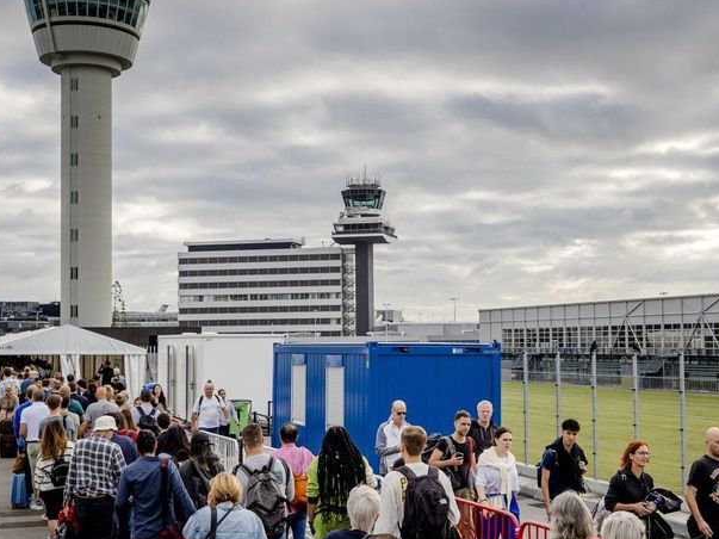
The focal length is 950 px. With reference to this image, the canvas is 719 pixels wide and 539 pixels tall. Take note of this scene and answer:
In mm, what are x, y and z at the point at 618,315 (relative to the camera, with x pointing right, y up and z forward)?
(18859, -3346, 69876)

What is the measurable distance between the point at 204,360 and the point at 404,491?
67.1 ft

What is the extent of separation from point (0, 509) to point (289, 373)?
19.9 feet

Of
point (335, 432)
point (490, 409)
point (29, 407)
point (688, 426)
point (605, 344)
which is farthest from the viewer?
point (605, 344)

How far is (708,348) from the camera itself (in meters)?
61.2

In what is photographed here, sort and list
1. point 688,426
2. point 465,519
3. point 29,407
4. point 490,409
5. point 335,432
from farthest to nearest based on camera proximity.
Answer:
point 688,426
point 29,407
point 490,409
point 465,519
point 335,432

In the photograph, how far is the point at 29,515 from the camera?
604 inches

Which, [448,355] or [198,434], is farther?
[448,355]

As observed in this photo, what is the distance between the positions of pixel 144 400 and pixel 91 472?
7411mm

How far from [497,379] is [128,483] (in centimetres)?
861

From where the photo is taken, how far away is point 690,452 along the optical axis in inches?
1001

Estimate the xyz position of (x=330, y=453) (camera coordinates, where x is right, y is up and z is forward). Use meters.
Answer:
(-0.24, -1.57, 8.19)

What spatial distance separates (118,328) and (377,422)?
220 feet

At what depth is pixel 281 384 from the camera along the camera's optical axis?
65.2ft

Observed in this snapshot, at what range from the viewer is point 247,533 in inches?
284

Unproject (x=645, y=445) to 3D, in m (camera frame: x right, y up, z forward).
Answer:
(2.70, -1.66, 9.08)

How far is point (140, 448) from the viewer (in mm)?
9040

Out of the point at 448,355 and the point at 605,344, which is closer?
the point at 448,355

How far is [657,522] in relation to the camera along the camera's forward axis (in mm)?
9235

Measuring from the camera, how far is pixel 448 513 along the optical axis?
6861mm

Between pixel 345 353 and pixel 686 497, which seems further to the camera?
pixel 345 353

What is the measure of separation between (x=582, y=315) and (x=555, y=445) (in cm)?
6476

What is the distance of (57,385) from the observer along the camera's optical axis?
57.3 ft
